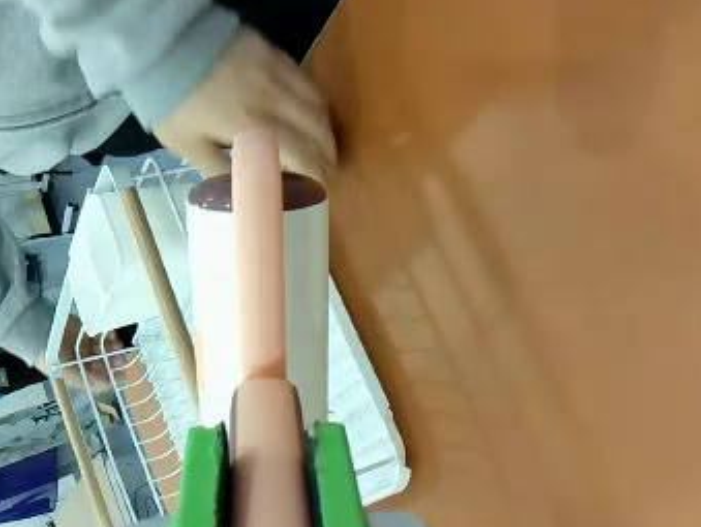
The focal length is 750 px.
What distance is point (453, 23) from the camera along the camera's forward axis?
17.12 inches

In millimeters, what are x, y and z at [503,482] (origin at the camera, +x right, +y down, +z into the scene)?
(102, 142, 469)

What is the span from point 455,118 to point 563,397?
17.8 centimetres

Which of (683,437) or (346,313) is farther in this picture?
(346,313)

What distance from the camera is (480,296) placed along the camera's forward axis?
461 millimetres

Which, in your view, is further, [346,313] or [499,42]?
[346,313]

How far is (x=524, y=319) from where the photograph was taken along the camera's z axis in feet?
1.429

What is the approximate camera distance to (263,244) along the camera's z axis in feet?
0.651

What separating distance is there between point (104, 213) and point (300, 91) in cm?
19.5

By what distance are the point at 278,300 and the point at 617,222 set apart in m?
0.236

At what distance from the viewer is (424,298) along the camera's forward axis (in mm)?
502

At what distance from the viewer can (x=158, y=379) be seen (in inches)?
35.23

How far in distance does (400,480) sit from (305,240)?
364mm

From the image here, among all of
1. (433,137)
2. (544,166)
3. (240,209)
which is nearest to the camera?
(240,209)

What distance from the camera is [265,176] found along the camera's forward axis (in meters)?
0.202

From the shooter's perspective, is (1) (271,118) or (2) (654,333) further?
(1) (271,118)

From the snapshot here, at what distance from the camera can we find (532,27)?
39.0 centimetres

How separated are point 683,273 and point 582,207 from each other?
0.068 m

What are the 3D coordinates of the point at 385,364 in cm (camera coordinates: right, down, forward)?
(2.7, 7.5, 55.0)

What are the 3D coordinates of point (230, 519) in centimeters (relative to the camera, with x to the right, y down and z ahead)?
(-2.4, 5.2, 14.5)

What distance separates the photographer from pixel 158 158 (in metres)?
0.582

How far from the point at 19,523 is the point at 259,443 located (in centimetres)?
545.5

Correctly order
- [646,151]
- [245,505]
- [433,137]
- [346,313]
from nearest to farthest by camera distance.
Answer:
1. [245,505]
2. [646,151]
3. [433,137]
4. [346,313]
